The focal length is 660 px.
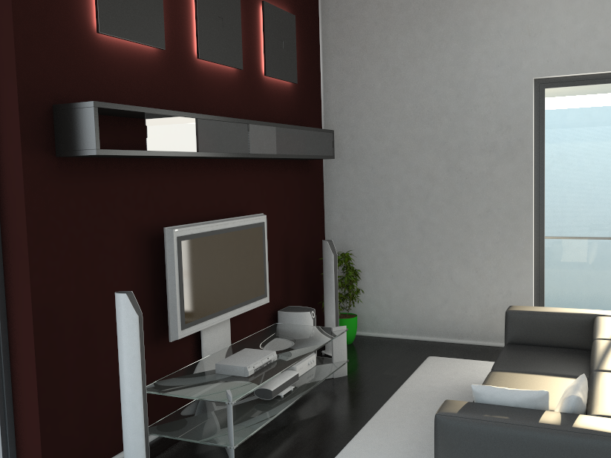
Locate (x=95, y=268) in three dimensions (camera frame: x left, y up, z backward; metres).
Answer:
(1.32, -0.25, -4.13)

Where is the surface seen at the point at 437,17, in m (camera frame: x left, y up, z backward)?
(-1.36, 2.17, -6.78)

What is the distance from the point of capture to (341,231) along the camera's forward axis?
743 cm

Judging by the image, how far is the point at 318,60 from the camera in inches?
287

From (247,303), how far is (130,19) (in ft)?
7.92

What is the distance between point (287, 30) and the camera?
6473mm

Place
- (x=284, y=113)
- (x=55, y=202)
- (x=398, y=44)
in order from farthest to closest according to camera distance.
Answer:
(x=398, y=44)
(x=284, y=113)
(x=55, y=202)

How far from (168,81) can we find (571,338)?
371 centimetres

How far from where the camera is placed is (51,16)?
3788 mm

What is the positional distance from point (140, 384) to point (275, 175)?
294 cm

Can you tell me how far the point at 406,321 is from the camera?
7214mm

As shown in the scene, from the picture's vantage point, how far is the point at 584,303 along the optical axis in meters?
6.54

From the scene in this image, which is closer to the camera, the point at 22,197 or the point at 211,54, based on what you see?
the point at 22,197

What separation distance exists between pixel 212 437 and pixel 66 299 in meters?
1.31

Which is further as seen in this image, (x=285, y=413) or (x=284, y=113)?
(x=284, y=113)

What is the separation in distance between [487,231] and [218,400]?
3.71 m

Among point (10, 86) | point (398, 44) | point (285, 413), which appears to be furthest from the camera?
point (398, 44)

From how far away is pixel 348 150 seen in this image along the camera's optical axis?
731cm

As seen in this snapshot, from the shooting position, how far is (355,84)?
23.6 ft

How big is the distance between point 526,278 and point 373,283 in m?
1.62

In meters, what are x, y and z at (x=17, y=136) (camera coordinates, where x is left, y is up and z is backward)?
(1.58, 0.51, -3.60)

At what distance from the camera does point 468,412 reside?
3.19 m

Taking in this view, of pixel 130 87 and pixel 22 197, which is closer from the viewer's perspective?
pixel 22 197
